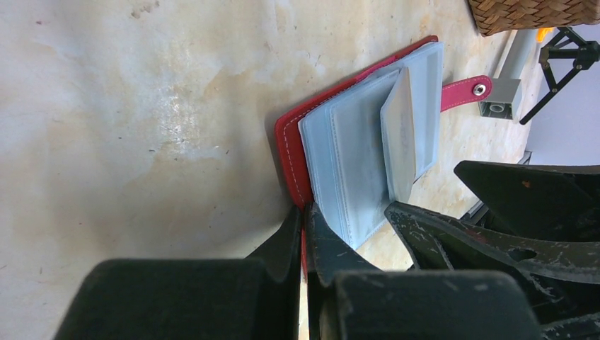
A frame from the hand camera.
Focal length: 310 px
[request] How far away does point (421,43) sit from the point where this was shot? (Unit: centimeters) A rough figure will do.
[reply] Roughly 21 cm from the viewpoint.
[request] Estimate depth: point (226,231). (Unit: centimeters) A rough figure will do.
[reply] About 13 cm.
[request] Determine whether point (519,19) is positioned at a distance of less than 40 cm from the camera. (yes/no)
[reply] Yes.
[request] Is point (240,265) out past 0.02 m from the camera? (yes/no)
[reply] Yes.
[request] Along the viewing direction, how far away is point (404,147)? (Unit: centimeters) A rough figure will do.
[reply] It's 19 cm away.
